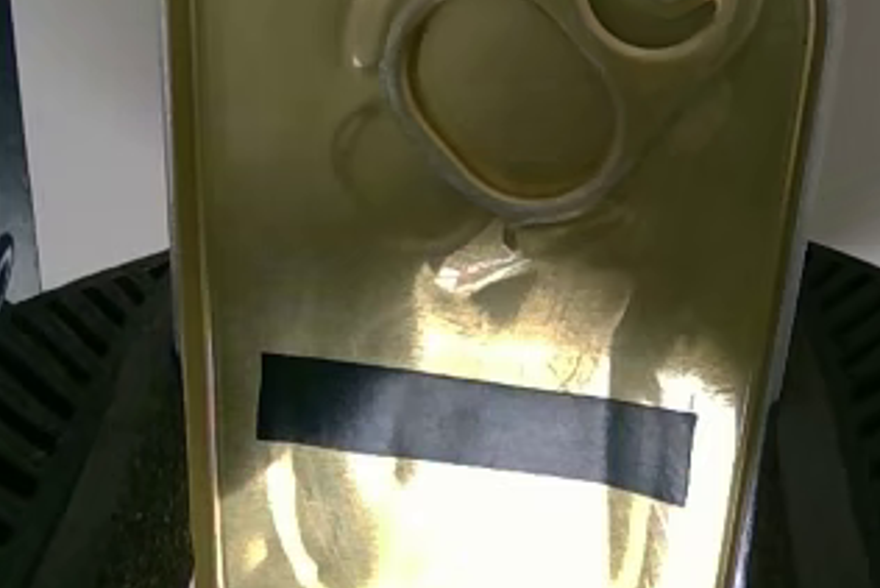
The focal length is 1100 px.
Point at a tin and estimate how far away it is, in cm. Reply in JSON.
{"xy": [497, 18], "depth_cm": 9.2}
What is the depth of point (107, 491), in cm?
8.2
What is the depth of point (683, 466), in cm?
10.5
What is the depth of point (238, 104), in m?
0.099
